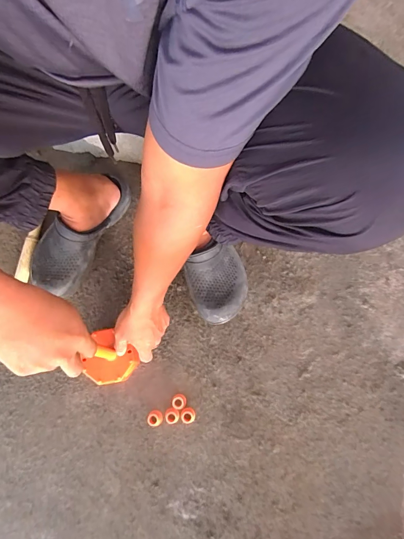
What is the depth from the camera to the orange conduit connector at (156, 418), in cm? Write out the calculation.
Edges: (155, 410), (155, 427)
True size across the view: about 3.2 cm
Size in the image = 427 - 410 = 17 px
Focal length: about 320 px
Depth = focal length * true size / size in the image = 320 * 3.2 / 17 = 60.2 cm
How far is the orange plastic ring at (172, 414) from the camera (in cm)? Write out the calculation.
Edges: (171, 407), (171, 424)
True size across the view: about 3.3 cm
Size in the image = 424 - 407 = 17 px
Depth = focal length * true size / size in the image = 320 * 3.3 / 17 = 62.1 cm
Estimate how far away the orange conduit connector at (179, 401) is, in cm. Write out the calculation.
Edges: (178, 393), (178, 410)
True size across the view: about 3.2 cm
Size in the image = 410 - 393 = 17 px
Depth = focal length * true size / size in the image = 320 * 3.2 / 17 = 60.2 cm
